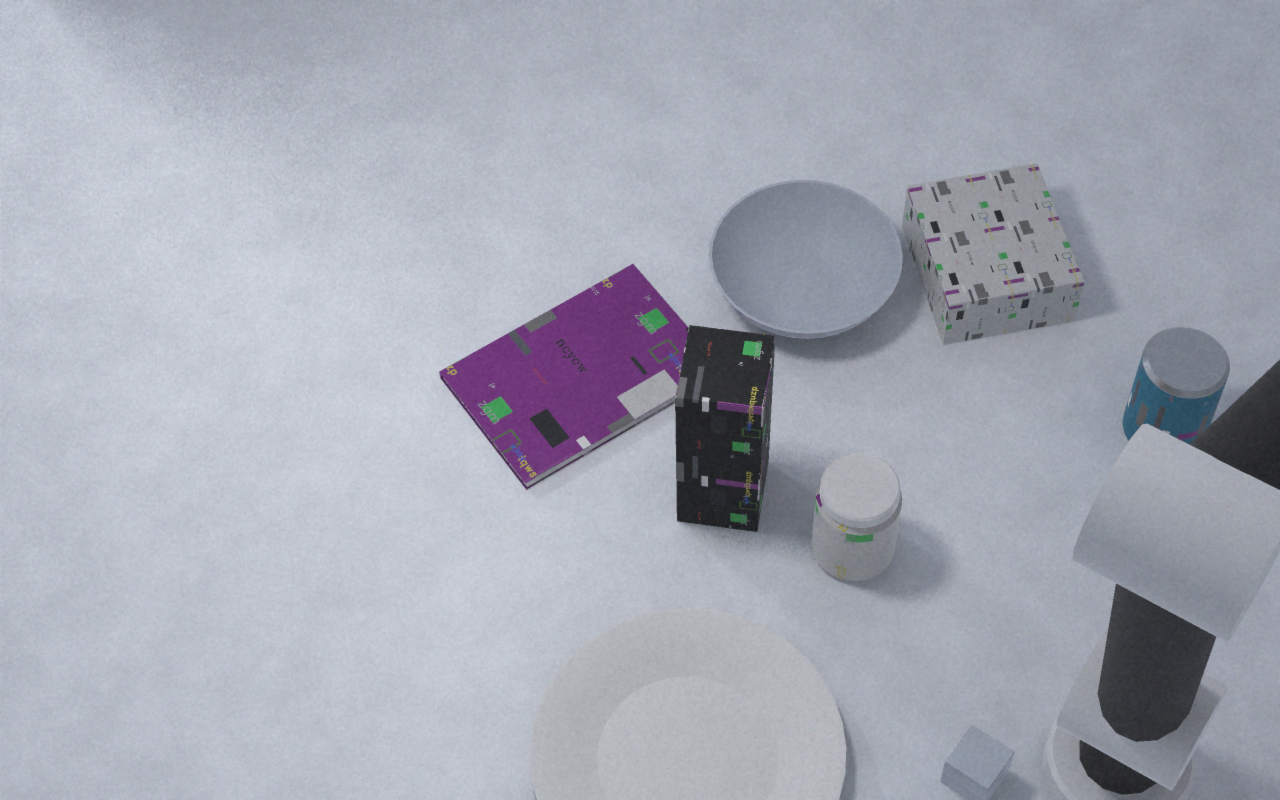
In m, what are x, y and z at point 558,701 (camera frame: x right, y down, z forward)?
(-0.067, 0.249, 1.730)

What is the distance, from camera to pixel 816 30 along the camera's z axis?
216.7 centimetres

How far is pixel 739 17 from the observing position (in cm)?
217.9

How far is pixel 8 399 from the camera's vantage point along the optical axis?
193.3 cm

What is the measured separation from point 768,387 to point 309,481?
1.449ft

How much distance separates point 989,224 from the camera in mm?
1942

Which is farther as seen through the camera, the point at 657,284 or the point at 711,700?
the point at 657,284

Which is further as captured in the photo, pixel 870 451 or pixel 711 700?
pixel 870 451

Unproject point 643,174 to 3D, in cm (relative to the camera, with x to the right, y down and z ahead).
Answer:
(0.3, -22.2, 206.5)

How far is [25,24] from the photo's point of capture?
219.6 cm

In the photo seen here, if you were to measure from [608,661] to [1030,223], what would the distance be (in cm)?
57.5

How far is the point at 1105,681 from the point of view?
1494 mm

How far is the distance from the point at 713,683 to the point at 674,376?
1.009 ft

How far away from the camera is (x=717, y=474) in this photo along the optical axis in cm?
176.8

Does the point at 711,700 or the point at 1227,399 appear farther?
the point at 1227,399

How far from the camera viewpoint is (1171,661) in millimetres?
1339

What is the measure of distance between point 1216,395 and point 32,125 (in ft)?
3.887
